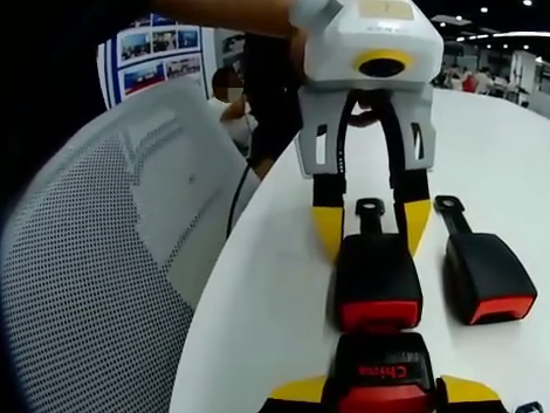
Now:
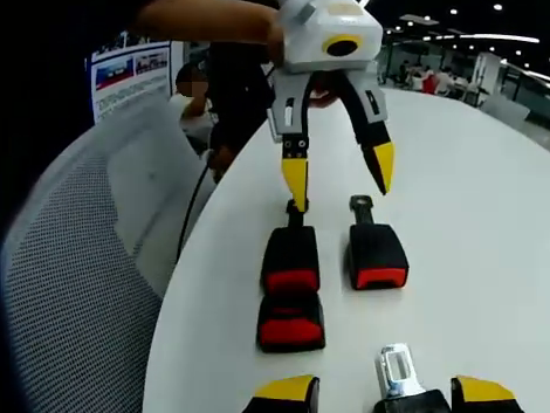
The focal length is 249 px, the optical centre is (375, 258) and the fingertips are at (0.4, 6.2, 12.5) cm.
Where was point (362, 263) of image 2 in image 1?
[478, 291]
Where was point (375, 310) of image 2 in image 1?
[491, 351]
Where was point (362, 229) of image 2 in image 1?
[464, 242]
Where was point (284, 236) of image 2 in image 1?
[360, 249]
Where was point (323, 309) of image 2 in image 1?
[429, 357]
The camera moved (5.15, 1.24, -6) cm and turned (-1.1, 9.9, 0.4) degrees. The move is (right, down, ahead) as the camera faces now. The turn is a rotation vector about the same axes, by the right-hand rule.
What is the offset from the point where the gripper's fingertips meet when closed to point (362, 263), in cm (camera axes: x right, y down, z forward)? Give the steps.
In image 1: (478, 291)
Lens distortion: too large to triangulate
Depth by eye ≈ 21.3 cm
Right of the camera = (x - centre x) × depth / focal length = (362 - 375) × 21.3 / 249 = -1.1 cm
Down from the camera = (y - centre y) × depth / focal length = (263 - 258) × 21.3 / 249 = 0.4 cm
From the fingertips = (right, down, depth) - fingertips = (-1.1, 0.4, 21.3) - (0.4, 6.2, 12.5) = (-1.5, -5.8, 8.8) cm
Would the fingertips close on that exact spot? no
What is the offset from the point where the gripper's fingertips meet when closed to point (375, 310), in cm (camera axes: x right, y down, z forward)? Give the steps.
In image 1: (491, 351)
Lens distortion: too large to triangulate
Depth by eye ≈ 21.7 cm
Right of the camera = (x - centre x) × depth / focal length = (375 - 375) × 21.7 / 249 = 0.0 cm
Down from the camera = (y - centre y) × depth / focal length = (310 - 258) × 21.7 / 249 = 4.5 cm
From the fingertips = (right, down, depth) - fingertips = (0.0, 4.5, 21.7) - (0.4, 6.2, 12.5) = (-0.4, -1.7, 9.2) cm
Would the fingertips close on that exact spot? no
